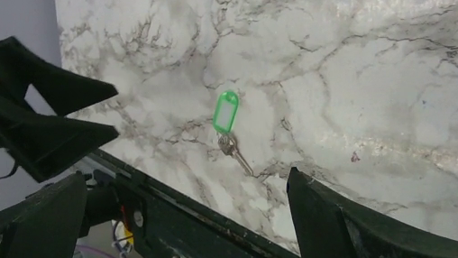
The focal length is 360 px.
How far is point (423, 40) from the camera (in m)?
0.22
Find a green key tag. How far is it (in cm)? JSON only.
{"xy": [227, 105], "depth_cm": 37.3}
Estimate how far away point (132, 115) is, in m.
0.56
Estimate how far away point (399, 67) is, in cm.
23.5
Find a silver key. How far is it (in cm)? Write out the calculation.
Location: (227, 143)
Edges: (221, 135), (248, 175)
Apparent size = sqrt((248 - 221)^2 + (175 - 135)^2) = 48 px
Real size: about 5.3 cm
Distance from the camera = focal length * real size / apparent size = 360 * 5.3 / 48 = 39.8 cm
